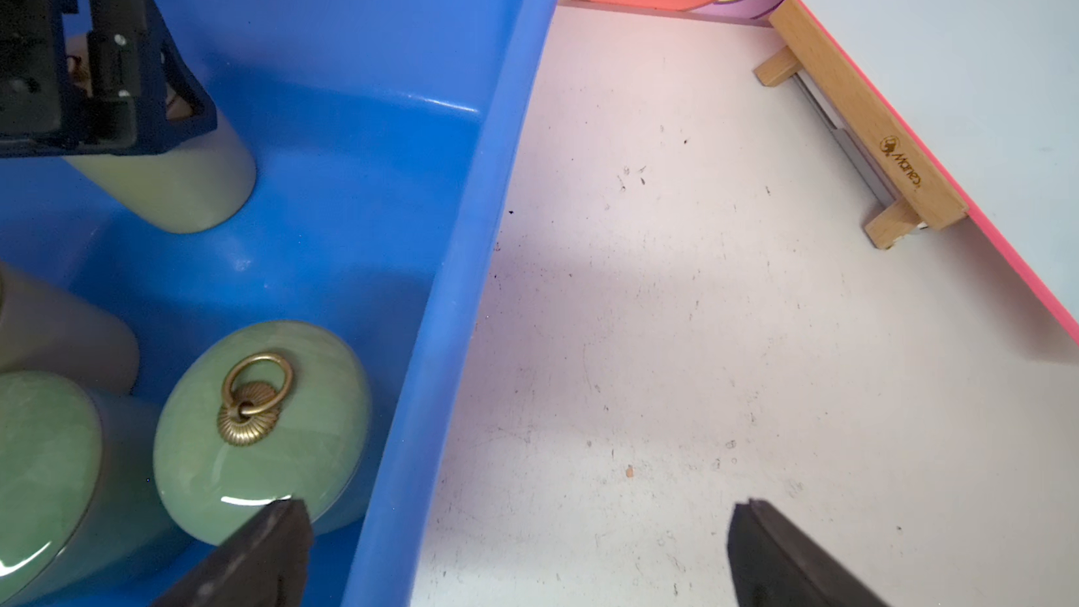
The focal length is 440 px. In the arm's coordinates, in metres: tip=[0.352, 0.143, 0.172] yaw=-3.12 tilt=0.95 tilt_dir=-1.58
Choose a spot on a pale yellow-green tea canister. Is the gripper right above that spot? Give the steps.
Pale yellow-green tea canister: pixel (173, 184)
Where the gripper would land: (514, 524)
Offset right in the picture ≈ -0.208 m
Offset up in the picture ≈ 0.164 m
Picture right, in the arm's axes = (cos(yaw), sin(yaw)) = (cos(-3.12), sin(-3.12)) = (-1.000, -0.022)
Picture up, in the arm's axes = (-sin(yaw), cos(yaw)) = (0.022, -1.000)
Move = offset right × picture right + offset up × picture up = -0.208 × (-1.000, -0.022) + 0.164 × (0.022, -1.000) = (0.212, -0.159) m
Goal = tip + move = (0.352, 0.143) + (0.212, -0.159) = (0.564, -0.016) m
Distance to move = √(0.212² + (-0.159)²) = 0.265 m
Lined up (within 0.02 m)? 0.265 ≥ 0.02, so no
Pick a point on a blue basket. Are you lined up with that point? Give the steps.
Blue basket: pixel (458, 265)
Where the gripper would land: (514, 524)
Offset right in the picture ≈ -0.026 m
Offset up in the picture ≈ 0.080 m
Picture right, in the arm's axes = (cos(yaw), sin(yaw)) = (cos(-3.12), sin(-3.12)) = (-1.000, -0.022)
Picture up, in the arm's axes = (-sin(yaw), cos(yaw)) = (0.022, -1.000)
Move = offset right × picture right + offset up × picture up = -0.026 × (-1.000, -0.022) + 0.080 × (0.022, -1.000) = (0.028, -0.079) m
Goal = tip + move = (0.352, 0.143) + (0.028, -0.079) = (0.380, 0.064) m
Distance to move = √(0.028² + (-0.079)²) = 0.084 m
Lined up (within 0.02 m)? 0.084 ≥ 0.02, so no
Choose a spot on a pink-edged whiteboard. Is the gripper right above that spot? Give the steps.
Pink-edged whiteboard: pixel (1008, 90)
Where the gripper would land: (514, 524)
Offset right in the picture ≈ 0.285 m
Offset up in the picture ≈ 0.217 m
Picture right, in the arm's axes = (cos(yaw), sin(yaw)) = (cos(-3.12), sin(-3.12)) = (-1.000, -0.022)
Picture up, in the arm's axes = (-sin(yaw), cos(yaw)) = (0.022, -1.000)
Move = offset right × picture right + offset up × picture up = 0.285 × (-1.000, -0.022) + 0.217 × (0.022, -1.000) = (-0.280, -0.223) m
Goal = tip + move = (0.352, 0.143) + (-0.280, -0.223) = (0.072, -0.080) m
Distance to move = √((-0.280)² + (-0.223)²) = 0.358 m
Lined up (within 0.02 m)? 0.358 ≥ 0.02, so no
